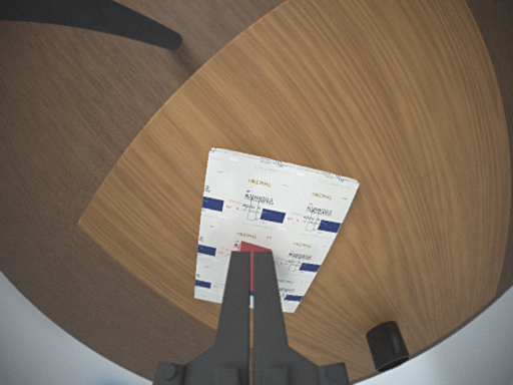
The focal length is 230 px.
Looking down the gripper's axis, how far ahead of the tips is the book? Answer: roughly 11.2 centimetres
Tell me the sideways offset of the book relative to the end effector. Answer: right: 1.4 centimetres
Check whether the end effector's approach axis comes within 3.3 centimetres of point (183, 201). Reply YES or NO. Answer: NO
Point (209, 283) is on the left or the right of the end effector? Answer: left
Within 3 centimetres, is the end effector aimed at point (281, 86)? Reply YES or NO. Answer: NO
